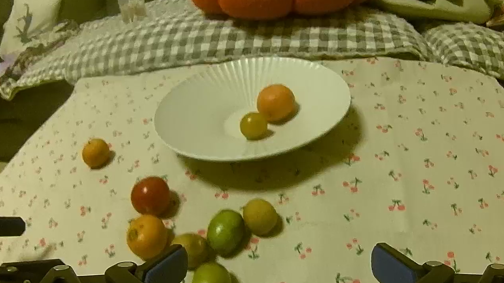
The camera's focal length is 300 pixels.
To put the small green lime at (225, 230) at the tan round fruit at (96, 153), which way in the frame must it move? Choose up or down.
A. up
B. down
Answer: A
To land on the white ribbed plate at (197, 119), should the small green lime move up or down on screen?
A. down
B. up
Answer: B
The orange tomato at (276, 99) is the goal: which vertical direction on screen gets the tan round fruit at (96, 153) there?
A. up
B. down
Answer: A
If the white ribbed plate at (197, 119) were picked up and set down at the orange tomato at (276, 99), which way would it have moved across the image: left or right?
A. left
B. right
Answer: B
which direction does the orange tomato at (276, 99) need to be dragged to reach the tan round fruit at (96, 153), right or left?
A. left
B. right
Answer: A
Is a finger opening of 0.6 inches too small for the small green lime?
A. No
B. Yes
Answer: B
Check this for me: is the orange tomato at (276, 99) wider than 3.1 inches?
A. Yes
B. No
Answer: B
